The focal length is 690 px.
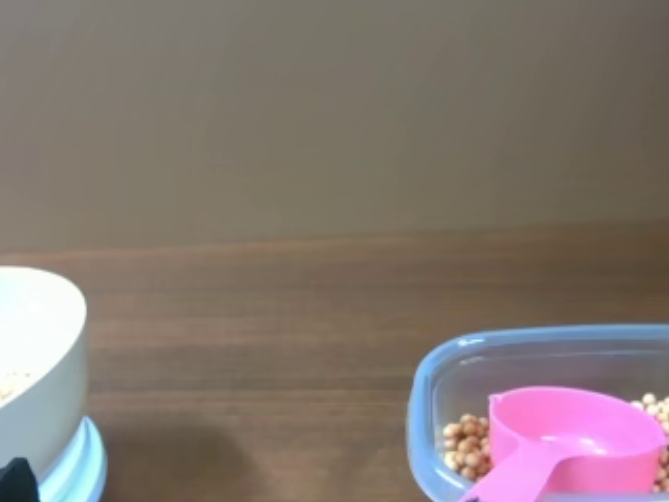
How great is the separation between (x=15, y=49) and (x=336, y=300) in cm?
34.7

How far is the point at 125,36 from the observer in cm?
57.7

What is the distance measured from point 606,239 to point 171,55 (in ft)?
1.320

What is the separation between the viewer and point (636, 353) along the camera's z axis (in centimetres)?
32.3

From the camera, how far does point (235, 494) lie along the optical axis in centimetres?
35.5

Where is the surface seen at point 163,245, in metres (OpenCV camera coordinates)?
(-0.161, -0.005, 0.661)

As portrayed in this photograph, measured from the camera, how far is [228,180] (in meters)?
0.626

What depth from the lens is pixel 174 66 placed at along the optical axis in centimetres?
58.5

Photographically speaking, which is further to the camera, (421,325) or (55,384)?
(421,325)

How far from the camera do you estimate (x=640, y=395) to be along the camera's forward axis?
327 mm

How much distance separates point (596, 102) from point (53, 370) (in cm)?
46.7

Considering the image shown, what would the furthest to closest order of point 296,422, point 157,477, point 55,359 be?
1. point 296,422
2. point 157,477
3. point 55,359

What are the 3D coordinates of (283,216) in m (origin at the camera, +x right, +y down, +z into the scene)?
(-0.046, -0.032, 0.637)

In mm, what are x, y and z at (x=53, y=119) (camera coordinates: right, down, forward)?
(-246, -116, 616)

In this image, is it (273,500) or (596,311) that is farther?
(596,311)

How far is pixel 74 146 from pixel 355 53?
266mm

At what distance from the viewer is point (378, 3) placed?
0.546 metres

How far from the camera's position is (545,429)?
320mm

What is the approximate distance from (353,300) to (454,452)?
0.740ft

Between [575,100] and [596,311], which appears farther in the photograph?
[575,100]

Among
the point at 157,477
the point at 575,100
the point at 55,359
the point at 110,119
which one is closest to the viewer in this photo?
the point at 55,359

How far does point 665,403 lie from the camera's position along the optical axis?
320 millimetres

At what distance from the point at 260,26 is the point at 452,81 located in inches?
6.46
